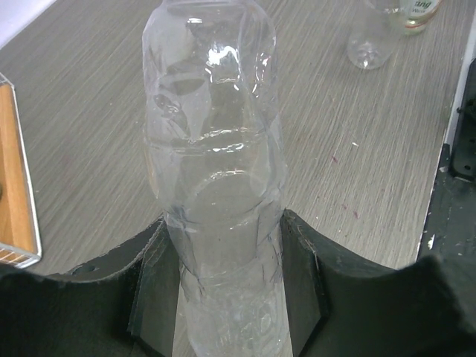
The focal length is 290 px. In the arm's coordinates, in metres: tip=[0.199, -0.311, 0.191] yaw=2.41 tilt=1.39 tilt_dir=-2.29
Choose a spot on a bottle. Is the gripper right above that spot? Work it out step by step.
Bottle: pixel (424, 10)
Where the gripper would land: (249, 280)
Error right in the image ≈ 0.254 m
Error up in the image ≈ 0.341 m
Image right, in the arm's axes = (cos(yaw), sin(yaw)) = (cos(2.41), sin(2.41)) = (-0.744, 0.668)
Image up, in the arm's axes = (-sin(yaw), cos(yaw)) = (-0.668, -0.744)
Move = error right × image right + error up × image up = 0.254 × (-0.744, 0.668) + 0.341 × (-0.668, -0.744) = (-0.417, -0.084) m
New position = tip + move = (0.199, -0.311) + (-0.417, -0.084) = (-0.218, -0.395) m
Distance to move = √((-0.417)² + (-0.084)²) = 0.425 m
Lined up (within 0.02 m)? 0.425 ≥ 0.02, so no
